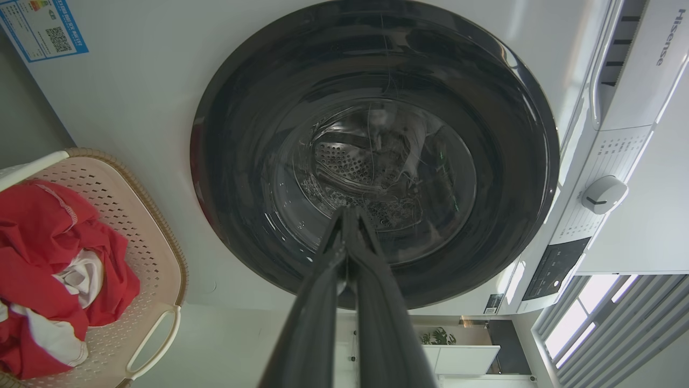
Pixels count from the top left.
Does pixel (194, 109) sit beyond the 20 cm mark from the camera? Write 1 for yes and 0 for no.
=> 1
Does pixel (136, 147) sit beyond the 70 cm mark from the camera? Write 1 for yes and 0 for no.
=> 0
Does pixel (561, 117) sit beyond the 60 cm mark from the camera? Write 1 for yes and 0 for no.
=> 0
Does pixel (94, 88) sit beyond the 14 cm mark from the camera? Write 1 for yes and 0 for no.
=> 1
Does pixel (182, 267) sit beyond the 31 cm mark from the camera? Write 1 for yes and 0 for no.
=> 1
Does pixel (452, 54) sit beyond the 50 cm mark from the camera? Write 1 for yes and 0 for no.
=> 0
